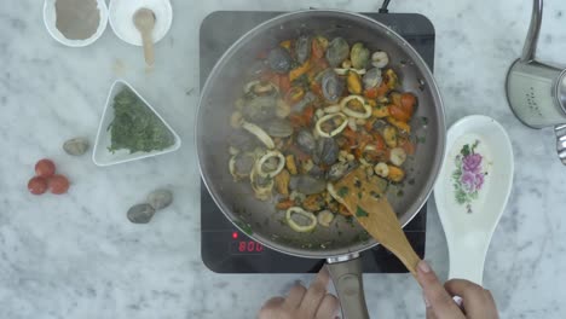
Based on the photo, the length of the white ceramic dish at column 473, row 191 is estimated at 21.9cm.
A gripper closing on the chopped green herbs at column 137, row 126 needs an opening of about 8.7cm.
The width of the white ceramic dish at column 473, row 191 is 9.9cm.
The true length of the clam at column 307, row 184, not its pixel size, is 4.5cm.
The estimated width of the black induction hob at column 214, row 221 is 29.3cm.
